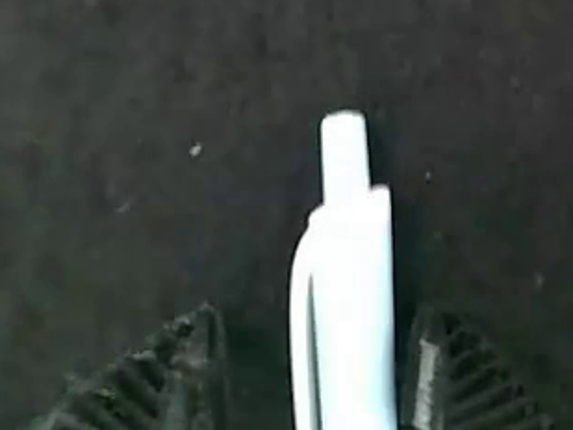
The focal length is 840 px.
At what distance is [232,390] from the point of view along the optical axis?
130 mm

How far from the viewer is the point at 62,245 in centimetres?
12.3

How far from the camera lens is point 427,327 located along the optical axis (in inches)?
4.64

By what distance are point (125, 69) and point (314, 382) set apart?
5.3 centimetres

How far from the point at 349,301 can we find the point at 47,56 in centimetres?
5.3

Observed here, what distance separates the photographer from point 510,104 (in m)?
0.113

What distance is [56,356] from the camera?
0.130 m

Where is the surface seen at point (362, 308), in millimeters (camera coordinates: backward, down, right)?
(-116, 13, 11)

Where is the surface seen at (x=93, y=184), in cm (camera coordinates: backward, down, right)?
(-12.0, -0.4, -2.8)

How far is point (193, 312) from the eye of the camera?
0.407 ft

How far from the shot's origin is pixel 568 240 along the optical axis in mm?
119

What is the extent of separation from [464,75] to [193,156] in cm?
3.9

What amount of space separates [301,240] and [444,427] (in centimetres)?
3.4

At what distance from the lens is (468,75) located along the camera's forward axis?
112 mm

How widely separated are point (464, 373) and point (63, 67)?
0.067m

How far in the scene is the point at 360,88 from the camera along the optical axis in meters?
0.114

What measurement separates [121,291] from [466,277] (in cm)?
5.1

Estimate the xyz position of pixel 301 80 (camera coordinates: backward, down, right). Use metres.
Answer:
(-0.114, -0.018, 0.002)
